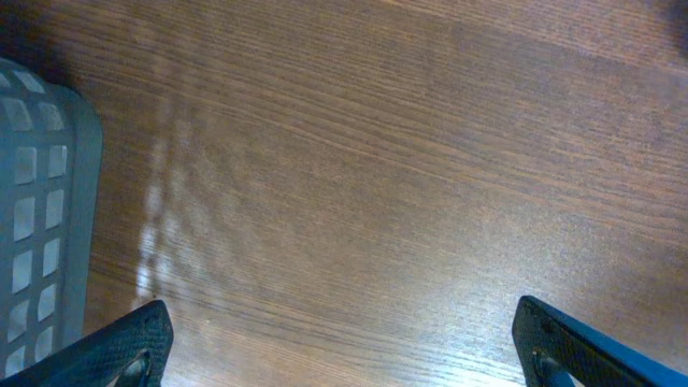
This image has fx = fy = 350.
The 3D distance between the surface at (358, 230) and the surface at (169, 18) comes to 213 mm.
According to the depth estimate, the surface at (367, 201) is 266 mm from the camera.
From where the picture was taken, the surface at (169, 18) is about 257 mm away.
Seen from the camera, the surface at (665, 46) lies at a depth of 225 mm.
